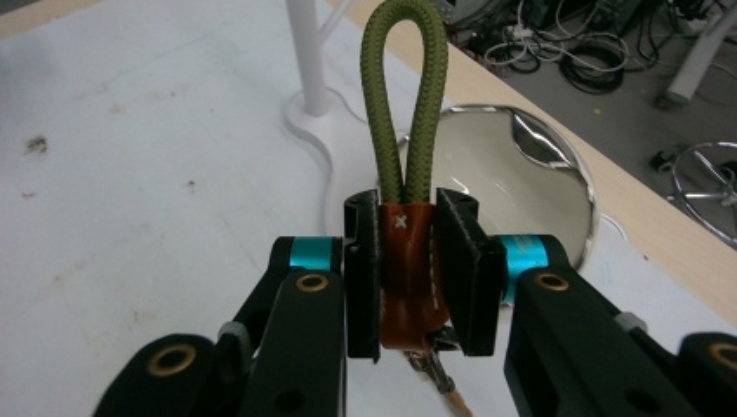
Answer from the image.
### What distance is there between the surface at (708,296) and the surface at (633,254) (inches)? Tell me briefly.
About 2.5 inches, straight-line.

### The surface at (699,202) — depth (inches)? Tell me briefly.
Its depth is about 39.7 inches.

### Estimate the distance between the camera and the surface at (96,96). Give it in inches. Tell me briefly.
14.8 inches, roughly.

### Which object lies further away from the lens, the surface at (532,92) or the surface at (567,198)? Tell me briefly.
My answer is the surface at (532,92).

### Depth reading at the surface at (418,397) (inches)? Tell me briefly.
That's 9.8 inches.

